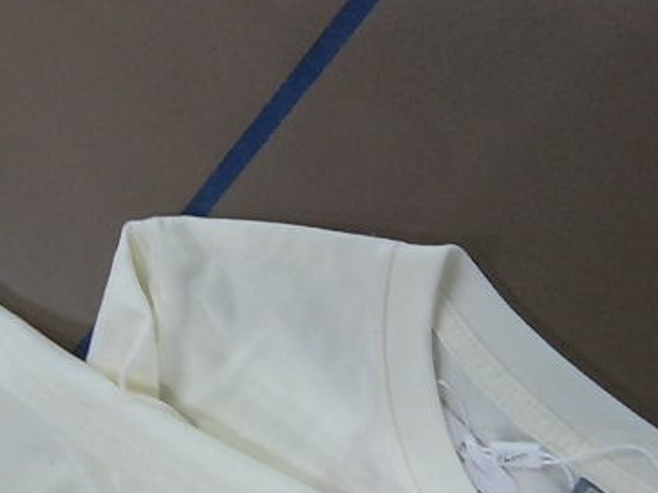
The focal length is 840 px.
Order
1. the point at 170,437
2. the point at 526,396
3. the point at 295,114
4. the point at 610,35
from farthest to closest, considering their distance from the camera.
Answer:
the point at 170,437 > the point at 295,114 > the point at 526,396 > the point at 610,35

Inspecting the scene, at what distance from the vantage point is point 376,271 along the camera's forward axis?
30.9 centimetres

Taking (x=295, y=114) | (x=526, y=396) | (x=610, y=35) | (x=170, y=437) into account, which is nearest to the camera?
(x=610, y=35)

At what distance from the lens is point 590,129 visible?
10.60 inches

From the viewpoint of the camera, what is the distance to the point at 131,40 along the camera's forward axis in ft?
1.185

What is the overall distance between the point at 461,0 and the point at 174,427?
21.0cm

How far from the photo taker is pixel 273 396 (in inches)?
13.01

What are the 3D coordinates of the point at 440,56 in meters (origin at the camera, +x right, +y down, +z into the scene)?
(0.039, -0.067, 0.293)

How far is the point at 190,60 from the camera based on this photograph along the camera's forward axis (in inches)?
13.63

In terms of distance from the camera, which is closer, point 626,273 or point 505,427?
point 626,273

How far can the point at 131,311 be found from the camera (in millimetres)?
368

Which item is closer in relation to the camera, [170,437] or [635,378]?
[635,378]

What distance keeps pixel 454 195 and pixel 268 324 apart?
92mm

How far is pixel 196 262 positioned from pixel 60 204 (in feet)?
0.272

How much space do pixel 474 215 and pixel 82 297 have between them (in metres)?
0.191

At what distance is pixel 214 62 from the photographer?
1.118ft

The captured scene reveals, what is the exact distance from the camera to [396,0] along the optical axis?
299mm

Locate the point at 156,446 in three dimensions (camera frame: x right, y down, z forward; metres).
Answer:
(-0.073, 0.085, 0.366)

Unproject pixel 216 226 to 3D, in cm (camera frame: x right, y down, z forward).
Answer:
(-4.6, -0.8, 34.1)

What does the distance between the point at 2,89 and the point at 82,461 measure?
17.8cm

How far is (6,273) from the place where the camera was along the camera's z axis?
410mm

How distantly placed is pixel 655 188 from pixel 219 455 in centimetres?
20.0

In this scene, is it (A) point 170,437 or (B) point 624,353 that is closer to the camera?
(B) point 624,353
